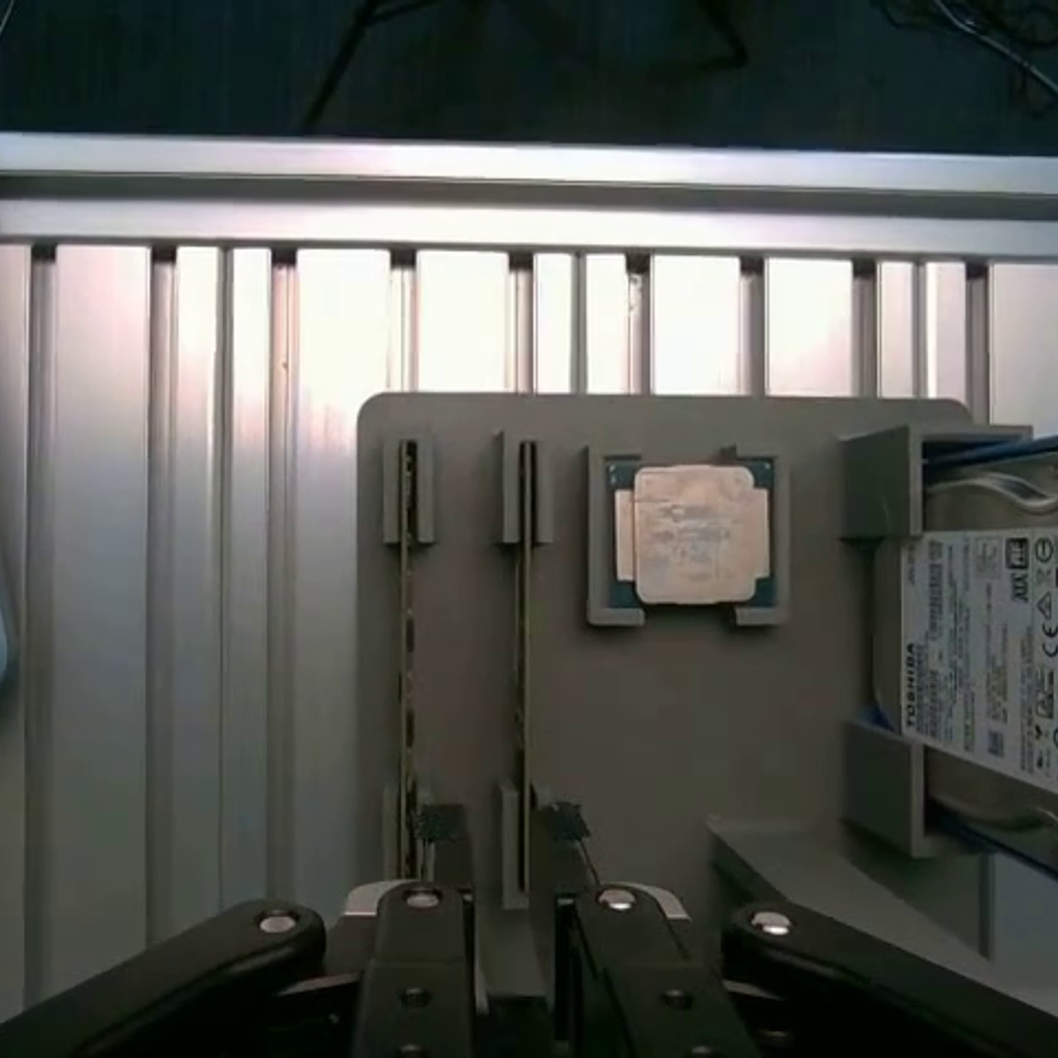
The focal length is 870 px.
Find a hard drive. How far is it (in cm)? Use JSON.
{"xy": [1010, 666], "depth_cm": 21.5}
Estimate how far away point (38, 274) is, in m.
0.289
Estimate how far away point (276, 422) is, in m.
0.290
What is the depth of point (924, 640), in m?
0.251
